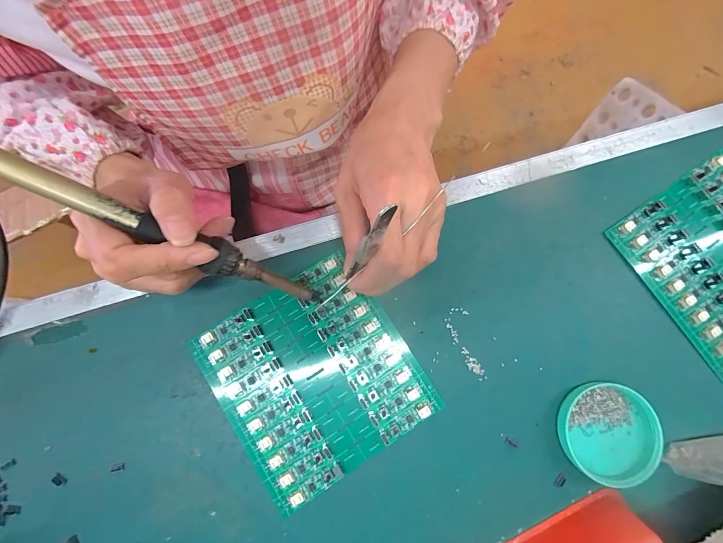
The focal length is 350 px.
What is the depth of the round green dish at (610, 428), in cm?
24.6
